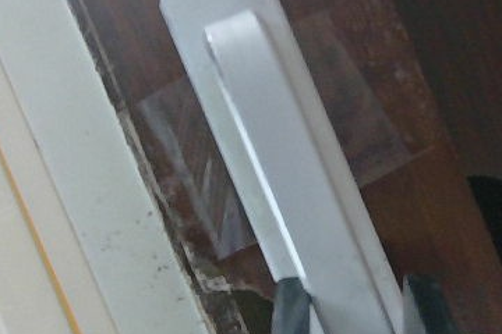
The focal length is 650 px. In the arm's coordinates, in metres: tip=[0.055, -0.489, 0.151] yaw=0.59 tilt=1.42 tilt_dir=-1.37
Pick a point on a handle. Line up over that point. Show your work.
Handle: at (301, 210)
Going straight down, the gripper lands at: (379, 288)
Offset right in the picture ≈ -0.023 m
Offset up in the picture ≈ 0.016 m
Picture right, in the arm's axes = (cos(yaw), sin(yaw)) = (cos(0.59), sin(0.59)) = (0.831, 0.556)
Picture up, in the arm's axes = (-sin(yaw), cos(yaw)) = (-0.556, 0.831)
Move = offset right · picture right + offset up · picture up = -0.023 · (0.831, 0.556) + 0.016 · (-0.556, 0.831) = (-0.028, 0.001) m
Target = tip + move = (0.055, -0.489) + (-0.028, 0.001) = (0.027, -0.488) m
Distance to move = √((-0.028)² + 0.001²) = 0.028 m
Lined up before the move (within 0.02 m)? 0.028 ≥ 0.02, so no
